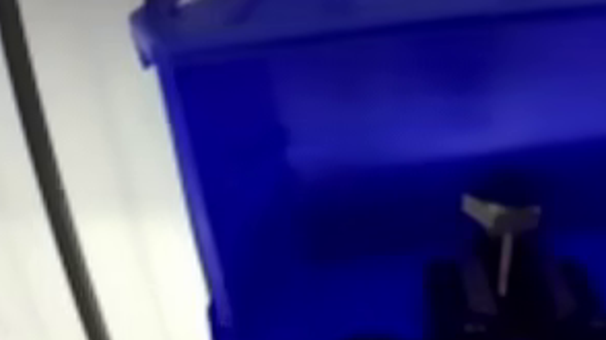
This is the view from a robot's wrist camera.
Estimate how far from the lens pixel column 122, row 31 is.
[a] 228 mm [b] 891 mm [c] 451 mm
a

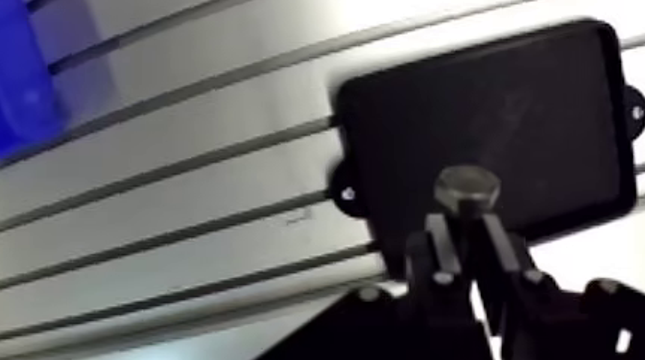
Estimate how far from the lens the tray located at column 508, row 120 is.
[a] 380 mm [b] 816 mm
a

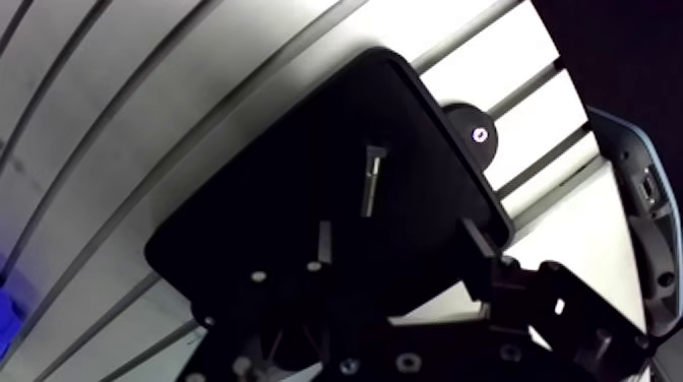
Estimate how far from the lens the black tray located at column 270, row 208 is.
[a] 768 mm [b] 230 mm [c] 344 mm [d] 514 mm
b

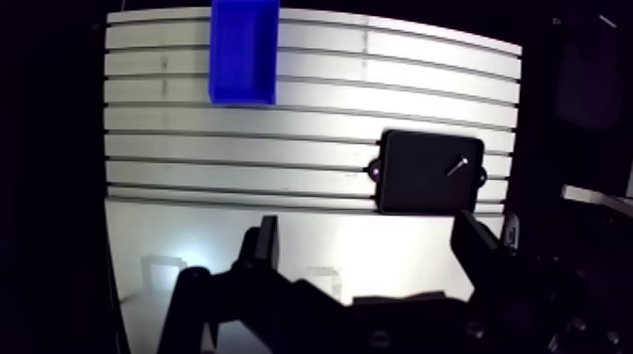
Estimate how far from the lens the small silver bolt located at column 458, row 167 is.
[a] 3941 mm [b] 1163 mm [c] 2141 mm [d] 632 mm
d

